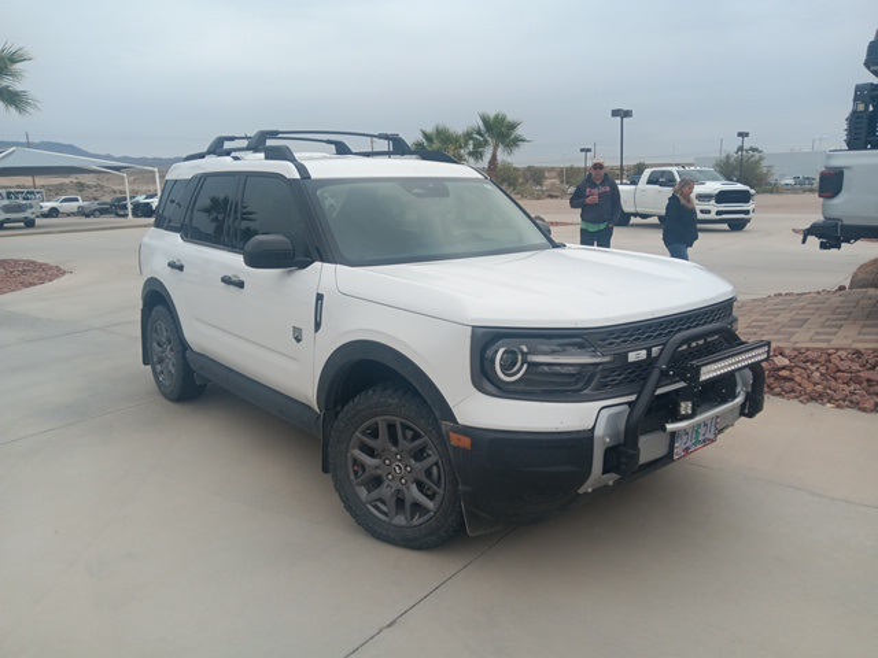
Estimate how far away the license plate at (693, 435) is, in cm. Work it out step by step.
Edges: (673, 447), (719, 427)
True size ≈ 19.8 cm
Apparent size = √((719 - 673)² + (447 - 427)²) = 50 px
Focal length ≈ 660 px
Depth = focal length · true size / apparent size = 660 · 19.8 / 50 = 261.4 cm
